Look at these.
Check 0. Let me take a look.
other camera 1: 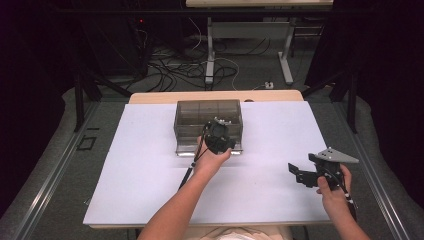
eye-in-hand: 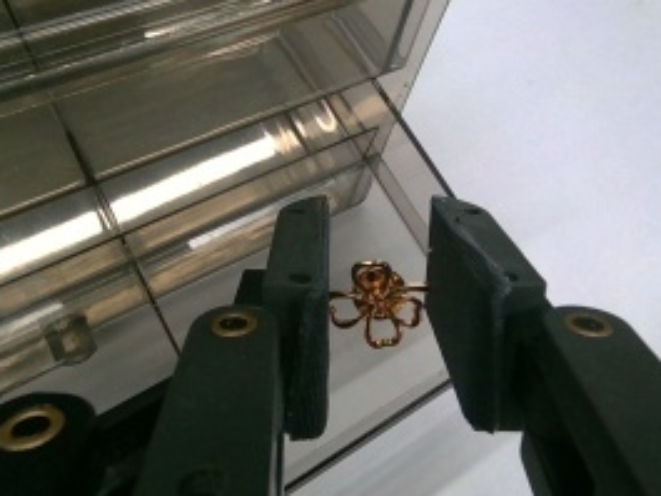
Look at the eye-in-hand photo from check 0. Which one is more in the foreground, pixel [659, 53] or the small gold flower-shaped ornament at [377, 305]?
small gold flower-shaped ornament at [377, 305]
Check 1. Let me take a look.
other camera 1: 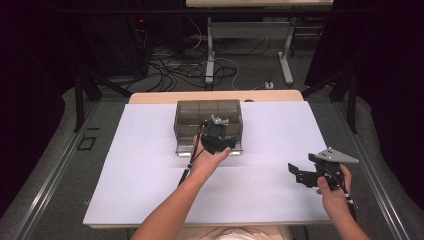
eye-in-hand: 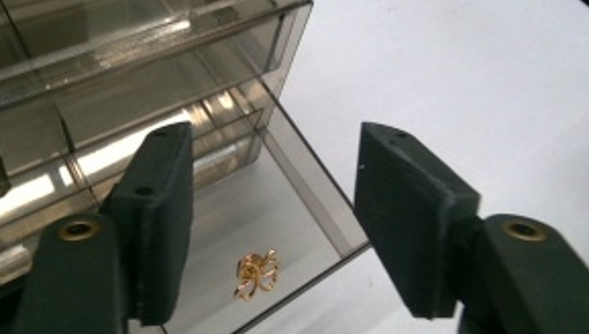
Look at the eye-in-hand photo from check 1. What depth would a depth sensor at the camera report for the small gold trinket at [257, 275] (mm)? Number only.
158
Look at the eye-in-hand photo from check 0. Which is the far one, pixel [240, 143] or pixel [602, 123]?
pixel [602, 123]
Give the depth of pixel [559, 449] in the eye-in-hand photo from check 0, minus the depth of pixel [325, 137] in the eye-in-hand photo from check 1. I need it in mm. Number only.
-171
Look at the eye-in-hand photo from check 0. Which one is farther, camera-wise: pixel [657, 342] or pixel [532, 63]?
pixel [532, 63]
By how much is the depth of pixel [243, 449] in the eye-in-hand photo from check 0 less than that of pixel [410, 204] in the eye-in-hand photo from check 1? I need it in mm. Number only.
36
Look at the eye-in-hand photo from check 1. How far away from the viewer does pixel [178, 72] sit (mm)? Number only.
126
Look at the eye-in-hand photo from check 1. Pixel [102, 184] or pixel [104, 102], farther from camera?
pixel [102, 184]
